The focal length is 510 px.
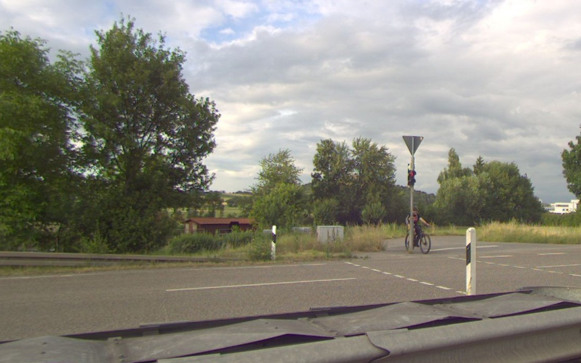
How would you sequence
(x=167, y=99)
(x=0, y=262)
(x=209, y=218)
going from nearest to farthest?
(x=0, y=262), (x=167, y=99), (x=209, y=218)

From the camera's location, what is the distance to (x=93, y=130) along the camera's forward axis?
601 inches

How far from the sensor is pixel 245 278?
35.2ft

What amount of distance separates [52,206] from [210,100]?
5.61 meters

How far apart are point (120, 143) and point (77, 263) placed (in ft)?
12.0

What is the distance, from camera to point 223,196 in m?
71.3

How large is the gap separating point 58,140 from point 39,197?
1753 millimetres

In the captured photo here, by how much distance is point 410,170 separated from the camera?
741 inches

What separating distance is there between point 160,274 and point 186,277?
100cm

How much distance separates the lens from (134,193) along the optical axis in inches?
689

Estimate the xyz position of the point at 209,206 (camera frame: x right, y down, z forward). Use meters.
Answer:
(-10.37, 3.22, 70.09)

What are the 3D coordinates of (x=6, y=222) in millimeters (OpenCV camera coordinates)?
(-7876, 1127, 15777)

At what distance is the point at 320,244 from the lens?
18771mm

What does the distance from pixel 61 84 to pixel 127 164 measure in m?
3.34

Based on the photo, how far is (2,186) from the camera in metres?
15.9

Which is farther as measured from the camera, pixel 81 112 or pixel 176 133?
pixel 176 133

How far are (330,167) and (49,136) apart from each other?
205 ft

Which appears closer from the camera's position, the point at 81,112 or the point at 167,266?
the point at 167,266

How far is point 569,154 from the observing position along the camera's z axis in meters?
37.0

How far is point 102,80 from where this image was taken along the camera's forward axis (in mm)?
16482

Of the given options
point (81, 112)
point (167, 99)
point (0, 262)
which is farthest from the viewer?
point (167, 99)

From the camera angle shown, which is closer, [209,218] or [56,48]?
[56,48]

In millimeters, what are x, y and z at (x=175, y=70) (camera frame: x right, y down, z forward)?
(-3388, -3226, 16135)
